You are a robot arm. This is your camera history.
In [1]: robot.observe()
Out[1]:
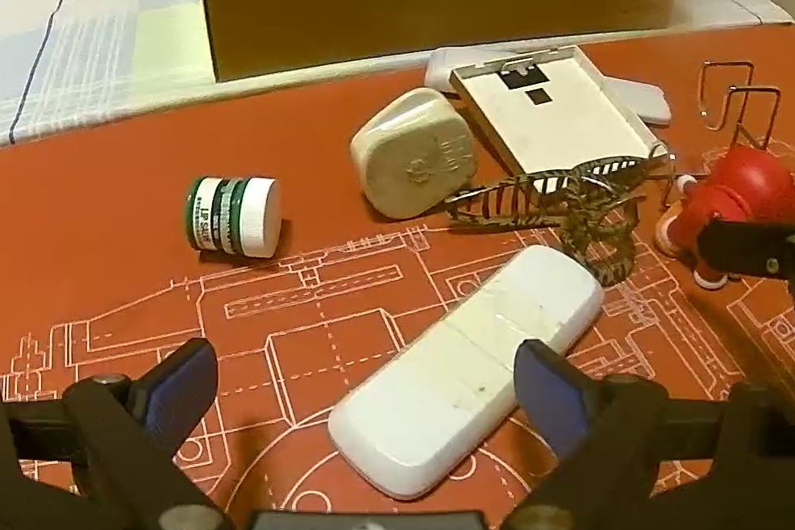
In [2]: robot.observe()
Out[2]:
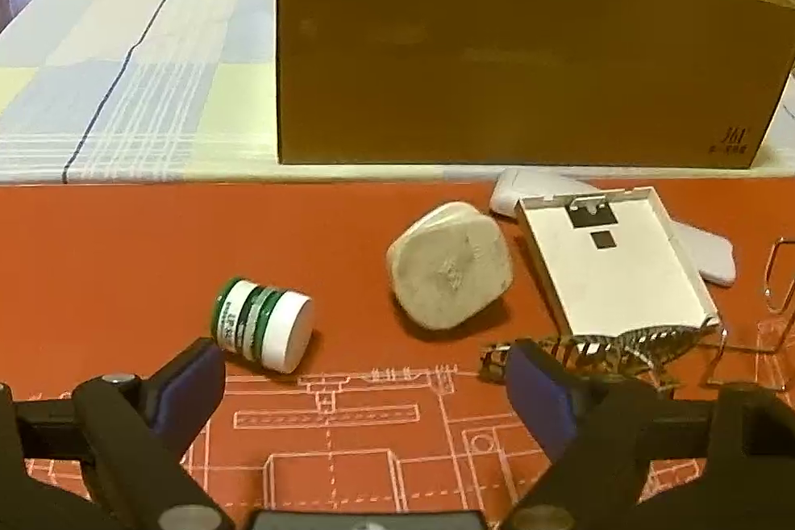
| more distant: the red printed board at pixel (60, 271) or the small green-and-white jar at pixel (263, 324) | The red printed board. |
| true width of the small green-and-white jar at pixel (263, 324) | 0.038 meters. |
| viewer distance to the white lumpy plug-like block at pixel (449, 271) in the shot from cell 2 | 0.242 meters. |
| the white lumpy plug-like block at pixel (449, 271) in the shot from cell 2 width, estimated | 0.052 meters. |
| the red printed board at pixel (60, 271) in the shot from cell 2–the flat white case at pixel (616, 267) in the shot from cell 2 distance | 0.270 meters. |
